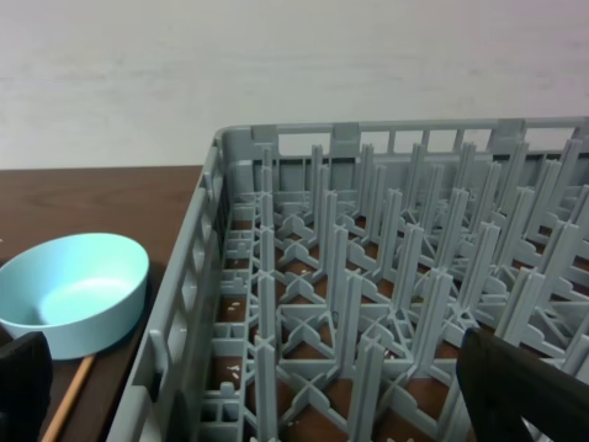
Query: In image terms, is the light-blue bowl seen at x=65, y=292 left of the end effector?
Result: yes
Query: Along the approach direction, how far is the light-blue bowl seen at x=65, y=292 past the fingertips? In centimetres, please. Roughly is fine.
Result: 22 centimetres
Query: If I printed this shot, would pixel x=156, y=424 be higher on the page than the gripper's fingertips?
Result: no
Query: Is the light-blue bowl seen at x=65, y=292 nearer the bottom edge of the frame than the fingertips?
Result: no
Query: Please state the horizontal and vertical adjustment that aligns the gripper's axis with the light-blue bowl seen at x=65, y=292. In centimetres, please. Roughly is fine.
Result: left: 17 centimetres, down: 13 centimetres
